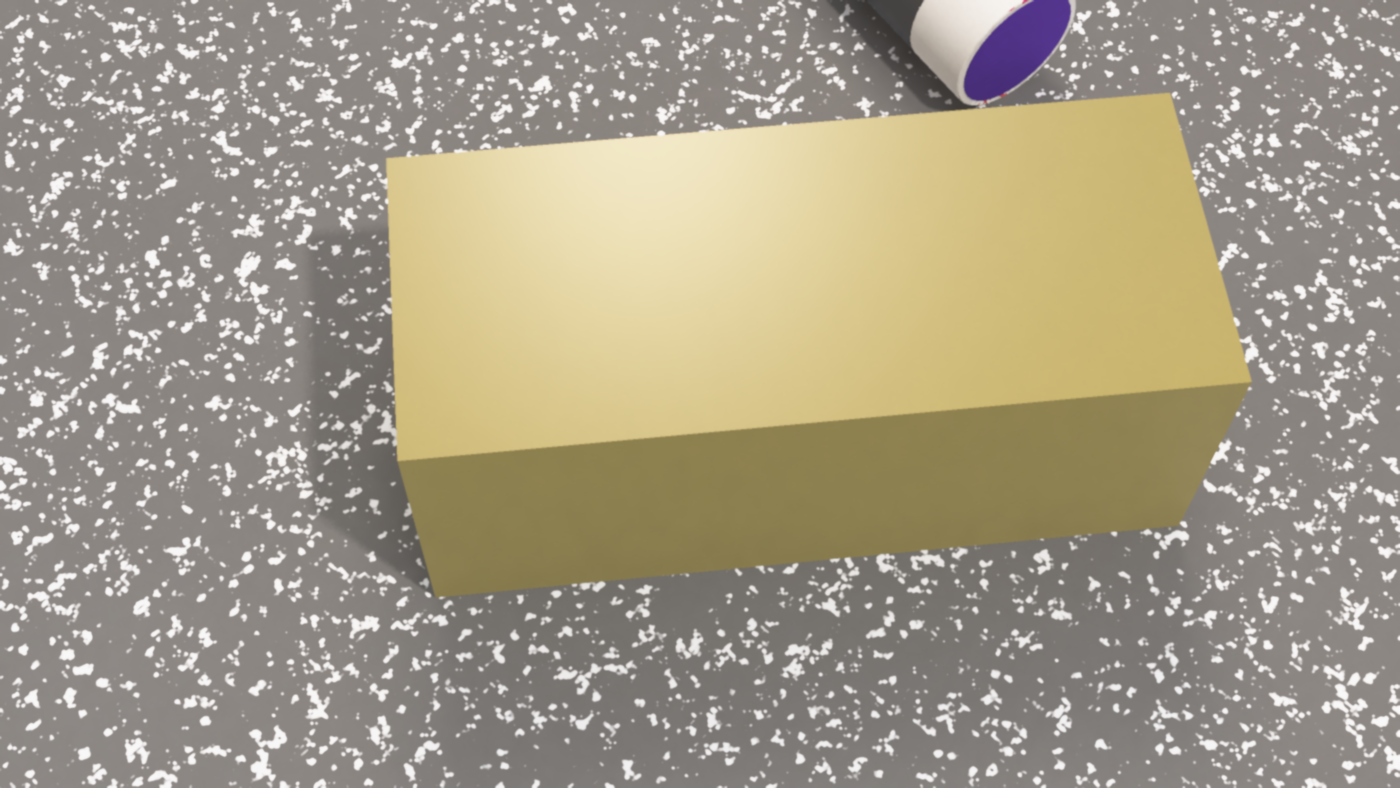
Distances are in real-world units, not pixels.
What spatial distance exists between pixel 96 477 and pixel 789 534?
4.35 inches

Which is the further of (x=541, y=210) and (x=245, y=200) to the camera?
(x=245, y=200)

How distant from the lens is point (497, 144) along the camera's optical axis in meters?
0.344

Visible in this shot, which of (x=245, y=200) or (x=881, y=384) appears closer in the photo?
(x=881, y=384)

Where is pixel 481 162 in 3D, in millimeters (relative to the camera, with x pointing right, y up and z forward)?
(-32, 34, 286)

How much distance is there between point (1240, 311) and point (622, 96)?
0.113 meters

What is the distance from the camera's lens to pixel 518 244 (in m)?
0.279

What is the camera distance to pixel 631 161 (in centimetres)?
28.6

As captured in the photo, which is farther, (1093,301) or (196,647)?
(196,647)

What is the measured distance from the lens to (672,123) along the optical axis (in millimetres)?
346

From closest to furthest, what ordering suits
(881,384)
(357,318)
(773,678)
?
1. (881,384)
2. (773,678)
3. (357,318)

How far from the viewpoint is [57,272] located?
33.0 cm

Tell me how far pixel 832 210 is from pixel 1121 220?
1.63 inches

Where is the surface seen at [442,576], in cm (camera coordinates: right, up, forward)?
(-3.9, -2.7, 29.5)

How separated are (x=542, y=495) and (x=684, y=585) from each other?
0.037 m

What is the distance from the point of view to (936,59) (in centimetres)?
33.7

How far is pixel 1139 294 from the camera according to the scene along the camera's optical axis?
0.904ft

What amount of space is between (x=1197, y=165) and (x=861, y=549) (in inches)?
3.83

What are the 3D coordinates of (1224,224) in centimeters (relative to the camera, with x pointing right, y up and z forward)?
(9.0, 2.9, 33.7)

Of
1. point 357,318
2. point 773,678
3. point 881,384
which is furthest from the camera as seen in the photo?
point 357,318

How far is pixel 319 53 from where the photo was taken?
35.4cm

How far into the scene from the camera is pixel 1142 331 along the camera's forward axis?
27.3 centimetres

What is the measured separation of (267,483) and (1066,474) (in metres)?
0.124
